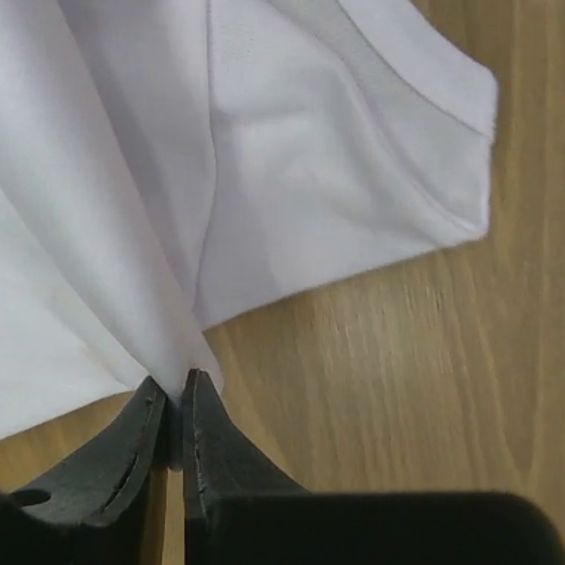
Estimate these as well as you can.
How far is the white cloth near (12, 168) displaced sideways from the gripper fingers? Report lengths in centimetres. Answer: left 4.7 cm
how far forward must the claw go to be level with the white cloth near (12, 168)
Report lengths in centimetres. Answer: around 5.5 cm
